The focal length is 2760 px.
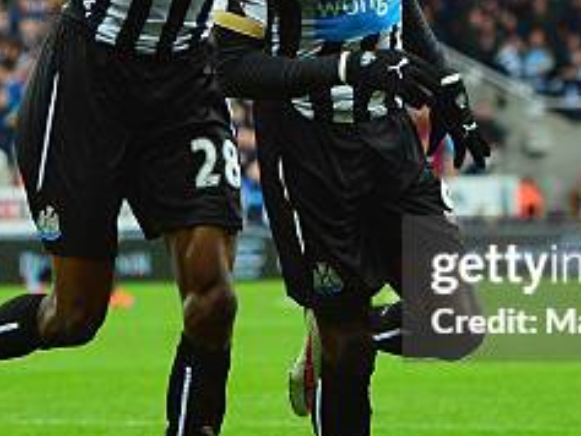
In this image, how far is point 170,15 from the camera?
29.6ft

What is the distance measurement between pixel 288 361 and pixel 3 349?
1018cm

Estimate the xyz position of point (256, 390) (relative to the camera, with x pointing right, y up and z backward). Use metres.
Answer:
(-0.21, -1.06, -16.94)

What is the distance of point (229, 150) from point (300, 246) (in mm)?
635

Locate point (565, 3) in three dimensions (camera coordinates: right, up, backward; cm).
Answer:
(419, 327, -4204)

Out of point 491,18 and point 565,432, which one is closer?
point 565,432

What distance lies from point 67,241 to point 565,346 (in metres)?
11.1

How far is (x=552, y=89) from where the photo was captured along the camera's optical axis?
134 ft

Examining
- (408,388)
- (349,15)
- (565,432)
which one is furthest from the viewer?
(408,388)

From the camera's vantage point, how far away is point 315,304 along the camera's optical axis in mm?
8587

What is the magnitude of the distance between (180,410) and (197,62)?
45.3 inches

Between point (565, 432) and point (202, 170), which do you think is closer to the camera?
point (202, 170)

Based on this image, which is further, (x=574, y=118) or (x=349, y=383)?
(x=574, y=118)

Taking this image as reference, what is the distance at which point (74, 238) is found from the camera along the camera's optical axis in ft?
30.2

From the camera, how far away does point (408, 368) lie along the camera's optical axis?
18.9 metres

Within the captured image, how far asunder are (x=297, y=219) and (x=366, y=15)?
671 mm

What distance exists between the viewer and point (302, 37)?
28.2 ft

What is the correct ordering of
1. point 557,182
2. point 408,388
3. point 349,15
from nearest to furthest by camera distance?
point 349,15, point 408,388, point 557,182

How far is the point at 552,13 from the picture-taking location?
41730 millimetres

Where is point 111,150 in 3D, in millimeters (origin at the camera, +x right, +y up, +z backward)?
(-590, 222, -9103)

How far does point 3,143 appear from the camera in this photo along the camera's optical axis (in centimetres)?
3674

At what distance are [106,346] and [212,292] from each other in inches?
504

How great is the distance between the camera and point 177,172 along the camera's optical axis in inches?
354
